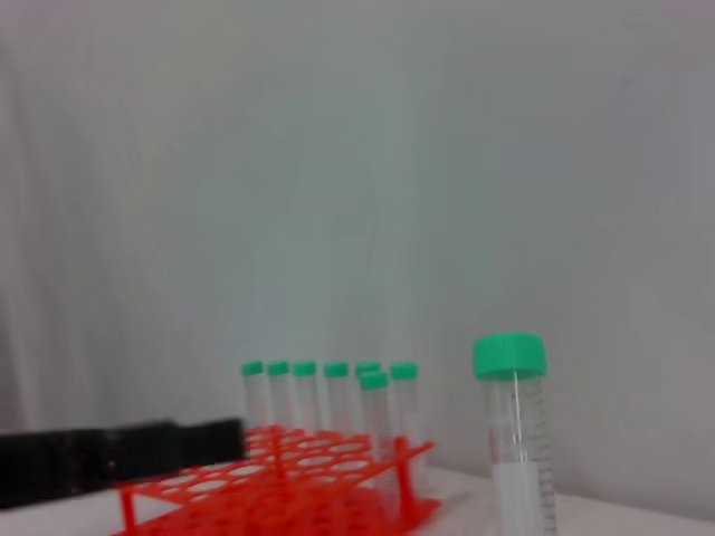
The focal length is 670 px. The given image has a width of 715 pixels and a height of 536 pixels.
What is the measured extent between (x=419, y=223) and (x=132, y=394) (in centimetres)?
65.2

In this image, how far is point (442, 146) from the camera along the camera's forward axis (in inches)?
23.92

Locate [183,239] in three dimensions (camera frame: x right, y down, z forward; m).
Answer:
(-0.241, -0.040, 0.900)

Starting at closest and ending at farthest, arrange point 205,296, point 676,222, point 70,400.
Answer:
point 676,222 → point 205,296 → point 70,400

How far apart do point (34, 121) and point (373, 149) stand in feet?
2.724

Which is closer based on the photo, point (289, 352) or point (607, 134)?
point (607, 134)

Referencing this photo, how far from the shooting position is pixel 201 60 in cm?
82.3

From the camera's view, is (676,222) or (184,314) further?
(184,314)

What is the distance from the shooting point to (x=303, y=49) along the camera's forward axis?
0.716 meters

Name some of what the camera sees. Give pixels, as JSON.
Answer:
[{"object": "test tube rack", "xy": [280, 486]}]

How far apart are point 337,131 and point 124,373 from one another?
60.3 cm

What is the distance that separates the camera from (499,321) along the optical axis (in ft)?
1.928

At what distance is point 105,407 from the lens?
1.153 m

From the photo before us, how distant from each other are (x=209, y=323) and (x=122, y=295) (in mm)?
235

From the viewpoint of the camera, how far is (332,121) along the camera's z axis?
0.699 meters

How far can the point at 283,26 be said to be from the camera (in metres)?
0.735

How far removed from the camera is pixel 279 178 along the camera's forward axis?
76.1 cm

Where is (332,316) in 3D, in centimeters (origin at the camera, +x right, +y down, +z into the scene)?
(-3.6, 5.1, 73.5)
